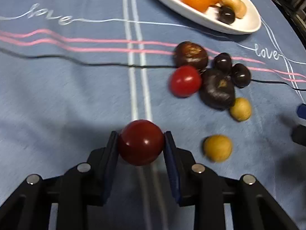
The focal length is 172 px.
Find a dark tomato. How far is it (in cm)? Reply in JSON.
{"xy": [141, 142], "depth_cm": 10.6}
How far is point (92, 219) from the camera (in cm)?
10.6
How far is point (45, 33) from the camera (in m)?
0.173
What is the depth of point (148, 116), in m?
0.163
